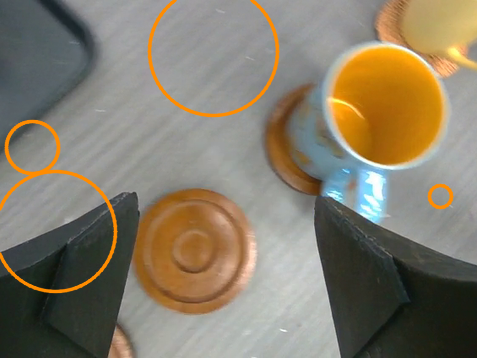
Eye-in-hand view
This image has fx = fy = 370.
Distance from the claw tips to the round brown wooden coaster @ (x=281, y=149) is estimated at 20.4 cm.
